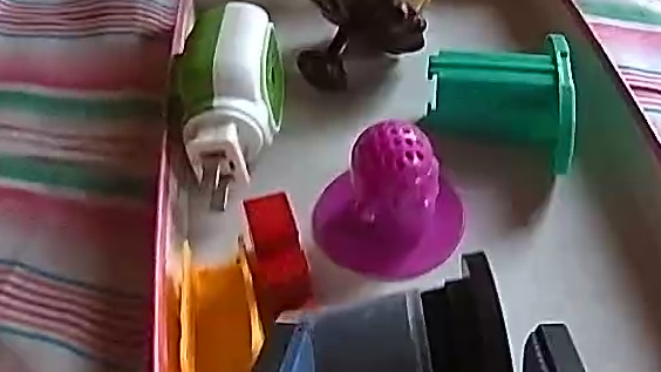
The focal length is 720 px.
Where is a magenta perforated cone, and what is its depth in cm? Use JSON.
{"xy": [390, 193], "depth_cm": 24.9}
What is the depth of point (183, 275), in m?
0.225
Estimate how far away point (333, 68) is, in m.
0.317
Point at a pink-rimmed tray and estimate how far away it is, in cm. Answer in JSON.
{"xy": [608, 269], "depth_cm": 26.6}
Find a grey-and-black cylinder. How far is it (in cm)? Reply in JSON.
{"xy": [410, 367], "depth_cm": 18.8}
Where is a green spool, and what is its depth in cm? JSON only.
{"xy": [508, 100], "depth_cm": 29.2}
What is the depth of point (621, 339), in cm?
24.5
